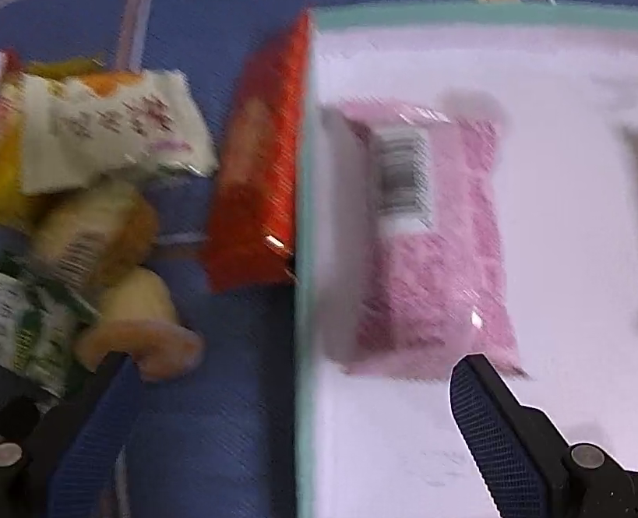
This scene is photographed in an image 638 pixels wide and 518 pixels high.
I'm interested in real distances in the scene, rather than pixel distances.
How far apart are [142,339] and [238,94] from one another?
0.122m

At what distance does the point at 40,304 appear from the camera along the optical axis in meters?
0.181

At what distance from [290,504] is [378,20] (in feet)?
0.690

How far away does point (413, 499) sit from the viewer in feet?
0.542

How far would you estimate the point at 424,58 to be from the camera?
21.3 cm

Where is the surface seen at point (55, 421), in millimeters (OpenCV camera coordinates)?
(-50, 32, 79)

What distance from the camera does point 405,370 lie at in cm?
16.0

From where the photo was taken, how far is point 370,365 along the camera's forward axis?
0.163m

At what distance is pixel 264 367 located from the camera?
0.617 ft

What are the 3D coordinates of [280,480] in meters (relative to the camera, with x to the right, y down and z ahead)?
(-0.014, 0.087, 0.175)

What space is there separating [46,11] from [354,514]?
364 millimetres

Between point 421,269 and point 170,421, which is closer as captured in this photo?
point 421,269

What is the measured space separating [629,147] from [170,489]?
25.6 cm

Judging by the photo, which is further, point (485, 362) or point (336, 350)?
point (336, 350)

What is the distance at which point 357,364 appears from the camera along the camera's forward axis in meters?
0.164

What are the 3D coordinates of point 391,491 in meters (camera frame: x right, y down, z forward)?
(0.028, 0.089, 0.167)

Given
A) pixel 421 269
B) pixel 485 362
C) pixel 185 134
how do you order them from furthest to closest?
1. pixel 185 134
2. pixel 421 269
3. pixel 485 362

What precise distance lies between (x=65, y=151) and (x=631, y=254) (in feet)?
0.835

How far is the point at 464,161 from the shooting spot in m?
0.164

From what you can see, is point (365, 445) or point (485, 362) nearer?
point (485, 362)

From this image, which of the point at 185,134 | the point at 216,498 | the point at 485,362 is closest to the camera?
the point at 485,362

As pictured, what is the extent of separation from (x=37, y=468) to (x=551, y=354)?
0.175 m

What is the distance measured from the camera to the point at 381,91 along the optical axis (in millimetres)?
212
